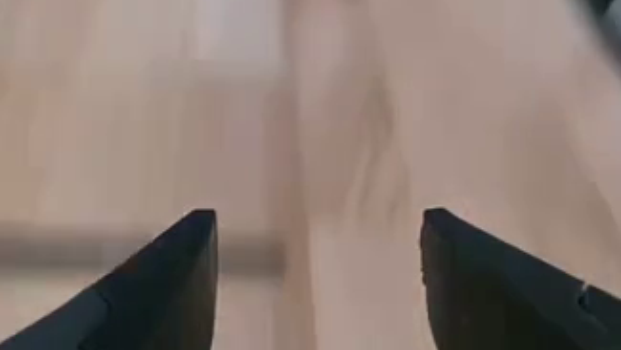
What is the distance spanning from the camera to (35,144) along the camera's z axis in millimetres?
220

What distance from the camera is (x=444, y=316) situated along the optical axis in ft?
0.319

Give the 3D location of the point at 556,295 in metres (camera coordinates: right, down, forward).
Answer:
(0.029, 0.014, 0.076)

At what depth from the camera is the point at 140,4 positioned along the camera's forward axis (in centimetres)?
28.9

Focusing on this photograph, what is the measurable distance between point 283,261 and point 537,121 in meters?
0.164

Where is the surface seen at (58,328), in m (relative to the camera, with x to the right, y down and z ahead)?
(-0.027, 0.016, 0.065)

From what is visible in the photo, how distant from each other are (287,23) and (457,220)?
0.751 ft

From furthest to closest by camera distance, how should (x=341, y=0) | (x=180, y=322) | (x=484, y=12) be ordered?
(x=484, y=12), (x=341, y=0), (x=180, y=322)

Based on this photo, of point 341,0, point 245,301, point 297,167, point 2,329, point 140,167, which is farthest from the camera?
point 341,0

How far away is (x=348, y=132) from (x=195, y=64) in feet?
0.245

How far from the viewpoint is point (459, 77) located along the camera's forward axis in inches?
12.64

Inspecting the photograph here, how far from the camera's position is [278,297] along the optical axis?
21.0 centimetres

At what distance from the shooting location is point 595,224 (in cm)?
27.8

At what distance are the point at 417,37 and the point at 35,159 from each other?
208 mm

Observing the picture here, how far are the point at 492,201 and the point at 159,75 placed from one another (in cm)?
15.1

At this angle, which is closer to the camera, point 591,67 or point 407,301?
point 407,301

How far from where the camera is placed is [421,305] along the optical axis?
22.5cm

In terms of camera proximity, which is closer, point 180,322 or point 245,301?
point 180,322

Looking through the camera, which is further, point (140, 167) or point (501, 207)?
point (501, 207)

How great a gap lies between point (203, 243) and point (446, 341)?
40mm

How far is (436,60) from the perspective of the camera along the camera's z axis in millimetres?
326

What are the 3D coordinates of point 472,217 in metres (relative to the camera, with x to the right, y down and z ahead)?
(0.066, 0.017, 0.260)

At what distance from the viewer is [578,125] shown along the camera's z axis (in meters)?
0.322
